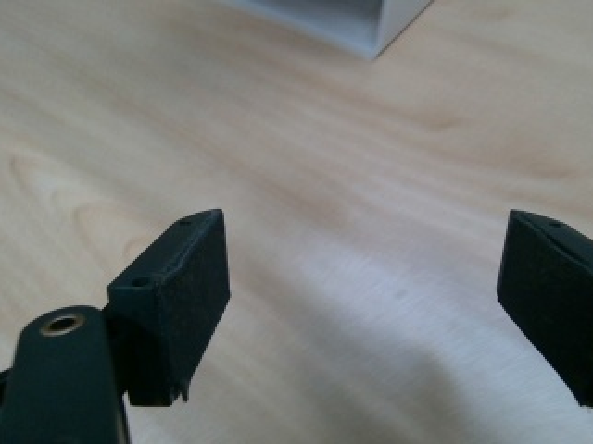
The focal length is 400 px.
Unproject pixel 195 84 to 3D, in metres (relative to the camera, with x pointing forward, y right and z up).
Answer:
(0.205, -0.050, 0.069)

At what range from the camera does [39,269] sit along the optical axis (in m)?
0.154

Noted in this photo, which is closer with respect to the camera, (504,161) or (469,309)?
(469,309)

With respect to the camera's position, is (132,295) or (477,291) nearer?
(132,295)

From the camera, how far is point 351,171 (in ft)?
0.548

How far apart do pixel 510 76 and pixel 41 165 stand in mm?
222

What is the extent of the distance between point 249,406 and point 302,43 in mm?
181

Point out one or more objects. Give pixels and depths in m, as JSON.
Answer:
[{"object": "box", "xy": [356, 19], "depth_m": 0.224}]

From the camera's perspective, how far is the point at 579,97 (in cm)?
18.2

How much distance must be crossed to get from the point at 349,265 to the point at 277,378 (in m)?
0.045

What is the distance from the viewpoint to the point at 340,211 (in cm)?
15.6

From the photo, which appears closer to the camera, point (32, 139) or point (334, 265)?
point (334, 265)

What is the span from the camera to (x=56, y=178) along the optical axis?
0.177 meters

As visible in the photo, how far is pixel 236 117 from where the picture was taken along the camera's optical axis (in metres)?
0.190

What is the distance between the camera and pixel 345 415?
11.8 cm

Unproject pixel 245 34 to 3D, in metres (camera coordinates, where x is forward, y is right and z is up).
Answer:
(0.226, -0.028, 0.104)

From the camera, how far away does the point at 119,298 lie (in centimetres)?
6.8

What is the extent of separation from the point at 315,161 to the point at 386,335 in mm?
78
